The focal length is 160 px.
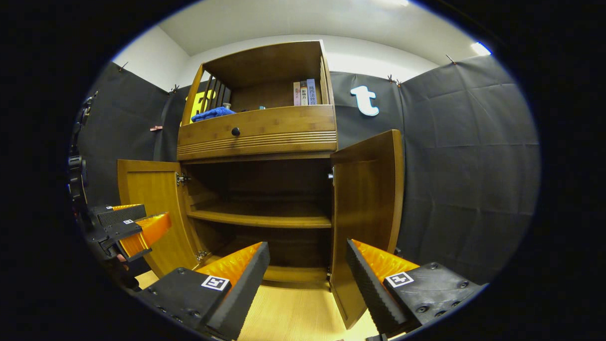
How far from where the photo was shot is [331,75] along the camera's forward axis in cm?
104.1

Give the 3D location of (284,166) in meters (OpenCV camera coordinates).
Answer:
(-0.094, -0.023, 0.823)

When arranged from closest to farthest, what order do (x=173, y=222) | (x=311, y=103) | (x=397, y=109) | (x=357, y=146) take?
(x=357, y=146)
(x=173, y=222)
(x=311, y=103)
(x=397, y=109)

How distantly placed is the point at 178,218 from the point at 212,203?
238 millimetres

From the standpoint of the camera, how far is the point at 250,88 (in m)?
0.818

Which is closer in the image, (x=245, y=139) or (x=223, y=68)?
(x=245, y=139)

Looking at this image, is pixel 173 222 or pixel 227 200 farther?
pixel 227 200

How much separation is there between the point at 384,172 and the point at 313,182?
65.8 cm

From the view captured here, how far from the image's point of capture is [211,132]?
1.487 ft

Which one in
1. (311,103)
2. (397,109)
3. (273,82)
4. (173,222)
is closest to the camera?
(173,222)

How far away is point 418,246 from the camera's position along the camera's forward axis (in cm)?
73.8

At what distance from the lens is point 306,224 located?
1.470 ft

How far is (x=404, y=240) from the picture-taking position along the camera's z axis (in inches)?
34.62

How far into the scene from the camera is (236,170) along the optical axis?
0.829 m

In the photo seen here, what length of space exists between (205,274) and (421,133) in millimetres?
1219

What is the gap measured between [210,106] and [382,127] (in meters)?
1.095

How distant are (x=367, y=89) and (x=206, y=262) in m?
1.596

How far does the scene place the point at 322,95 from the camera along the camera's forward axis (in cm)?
60.8

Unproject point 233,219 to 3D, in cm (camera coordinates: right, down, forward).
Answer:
(-23.8, 18.9, 48.5)

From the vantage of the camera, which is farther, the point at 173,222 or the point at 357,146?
the point at 173,222

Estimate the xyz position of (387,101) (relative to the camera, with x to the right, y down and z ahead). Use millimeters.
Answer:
(656, -609, 1010)

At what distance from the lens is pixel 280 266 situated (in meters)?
0.564

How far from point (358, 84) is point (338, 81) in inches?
6.46
